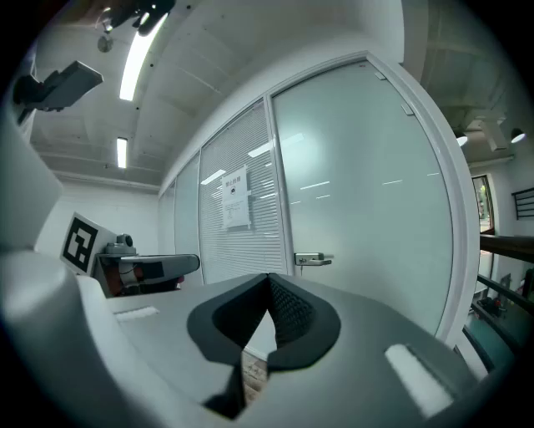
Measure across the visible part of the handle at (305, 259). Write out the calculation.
Real size ≈ 16.5 cm
Opposite edges: (294, 259), (324, 259)
Size in the image = 324 - 294 = 30 px
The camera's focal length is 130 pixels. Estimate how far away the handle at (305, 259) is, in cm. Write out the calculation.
Depth = focal length · real size / size in the image = 130 · 16.5 / 30 = 71.5 cm
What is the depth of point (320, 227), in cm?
64.7
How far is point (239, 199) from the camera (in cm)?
97.6
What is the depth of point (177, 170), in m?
2.185
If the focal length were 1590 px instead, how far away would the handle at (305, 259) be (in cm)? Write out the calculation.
Depth = focal length · real size / size in the image = 1590 · 16.5 / 30 = 874.5 cm
